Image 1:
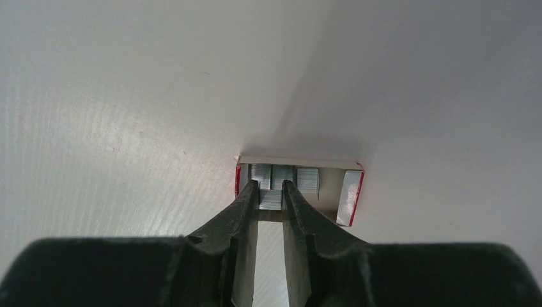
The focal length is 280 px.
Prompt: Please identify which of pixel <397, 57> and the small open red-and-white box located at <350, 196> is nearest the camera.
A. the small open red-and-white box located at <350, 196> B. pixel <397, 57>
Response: B

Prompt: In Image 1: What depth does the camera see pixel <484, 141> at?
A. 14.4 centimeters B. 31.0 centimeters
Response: A

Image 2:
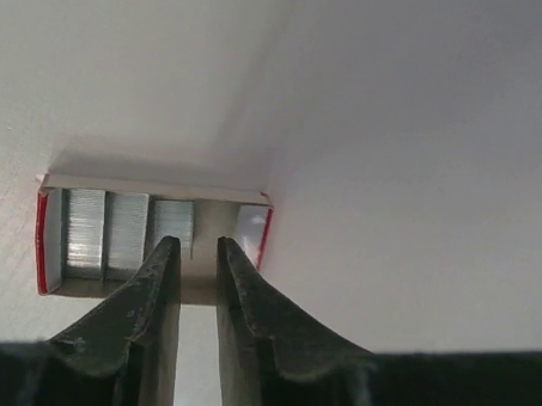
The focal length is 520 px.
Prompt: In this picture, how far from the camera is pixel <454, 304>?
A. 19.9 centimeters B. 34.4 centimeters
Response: A

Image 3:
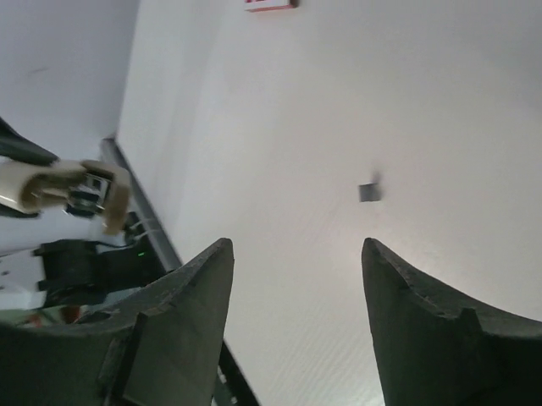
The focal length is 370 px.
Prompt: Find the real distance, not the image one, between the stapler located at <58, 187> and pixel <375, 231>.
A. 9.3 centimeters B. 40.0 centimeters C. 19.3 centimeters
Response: C

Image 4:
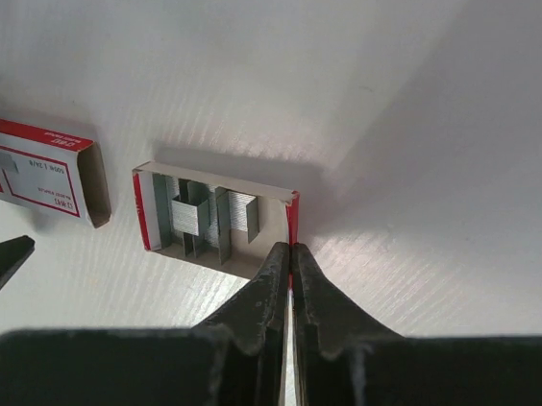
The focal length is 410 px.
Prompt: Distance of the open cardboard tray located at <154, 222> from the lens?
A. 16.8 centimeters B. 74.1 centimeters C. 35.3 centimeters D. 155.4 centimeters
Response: A

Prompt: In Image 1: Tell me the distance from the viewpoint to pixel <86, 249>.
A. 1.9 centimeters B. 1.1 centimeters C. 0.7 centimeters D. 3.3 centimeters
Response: D

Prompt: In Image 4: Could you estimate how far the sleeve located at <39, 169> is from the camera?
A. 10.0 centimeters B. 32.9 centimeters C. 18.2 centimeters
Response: C

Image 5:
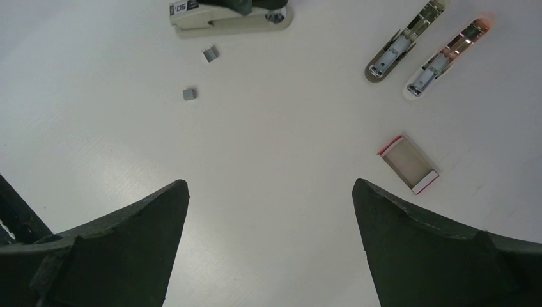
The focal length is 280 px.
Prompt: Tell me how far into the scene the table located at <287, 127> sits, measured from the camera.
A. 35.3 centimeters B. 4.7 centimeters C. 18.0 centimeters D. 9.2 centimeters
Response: A

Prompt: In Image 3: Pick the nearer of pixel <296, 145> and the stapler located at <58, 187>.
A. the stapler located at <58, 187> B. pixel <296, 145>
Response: A

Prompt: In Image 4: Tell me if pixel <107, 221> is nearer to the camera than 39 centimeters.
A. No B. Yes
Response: B

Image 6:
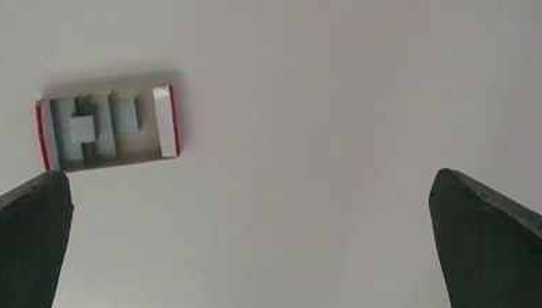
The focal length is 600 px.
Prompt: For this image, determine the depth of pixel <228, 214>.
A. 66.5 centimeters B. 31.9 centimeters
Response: B

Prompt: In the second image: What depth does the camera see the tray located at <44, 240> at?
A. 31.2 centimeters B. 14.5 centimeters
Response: B

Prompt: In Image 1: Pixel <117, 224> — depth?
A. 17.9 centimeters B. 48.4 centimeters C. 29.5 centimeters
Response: A

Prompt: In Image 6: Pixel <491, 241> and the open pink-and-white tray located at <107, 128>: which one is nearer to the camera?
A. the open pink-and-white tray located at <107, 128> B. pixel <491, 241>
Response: B

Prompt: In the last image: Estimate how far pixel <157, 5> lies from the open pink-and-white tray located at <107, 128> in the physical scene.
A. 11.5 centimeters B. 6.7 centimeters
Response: B

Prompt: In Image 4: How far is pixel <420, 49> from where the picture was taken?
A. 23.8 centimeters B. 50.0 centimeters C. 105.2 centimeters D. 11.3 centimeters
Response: D

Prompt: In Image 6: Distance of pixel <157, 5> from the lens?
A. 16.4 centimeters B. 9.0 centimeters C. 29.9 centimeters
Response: C

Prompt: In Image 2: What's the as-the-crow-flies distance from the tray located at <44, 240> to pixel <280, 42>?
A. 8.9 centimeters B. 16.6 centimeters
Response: A

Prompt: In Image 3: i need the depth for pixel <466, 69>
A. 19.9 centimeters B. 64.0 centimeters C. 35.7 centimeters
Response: A

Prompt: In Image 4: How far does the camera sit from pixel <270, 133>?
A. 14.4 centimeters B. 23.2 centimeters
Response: A

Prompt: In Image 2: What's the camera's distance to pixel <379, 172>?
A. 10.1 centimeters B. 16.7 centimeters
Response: B

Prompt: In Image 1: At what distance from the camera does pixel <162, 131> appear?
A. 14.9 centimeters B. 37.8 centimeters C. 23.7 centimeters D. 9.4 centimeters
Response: A

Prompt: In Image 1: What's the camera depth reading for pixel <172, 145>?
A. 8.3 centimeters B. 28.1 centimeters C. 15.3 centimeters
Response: C

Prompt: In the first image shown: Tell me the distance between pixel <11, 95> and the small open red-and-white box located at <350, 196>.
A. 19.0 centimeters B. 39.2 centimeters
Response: A

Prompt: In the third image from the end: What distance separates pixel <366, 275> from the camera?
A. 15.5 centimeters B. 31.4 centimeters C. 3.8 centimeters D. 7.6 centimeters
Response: A

